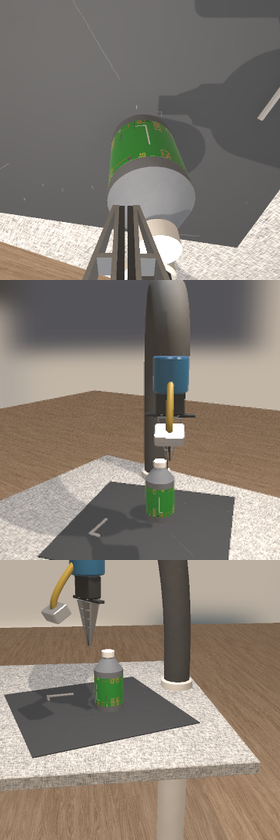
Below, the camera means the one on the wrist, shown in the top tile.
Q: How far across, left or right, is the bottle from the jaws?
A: right 1.8 centimeters
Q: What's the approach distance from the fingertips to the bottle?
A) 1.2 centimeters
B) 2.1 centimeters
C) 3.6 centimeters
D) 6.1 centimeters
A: D) 6.1 centimeters
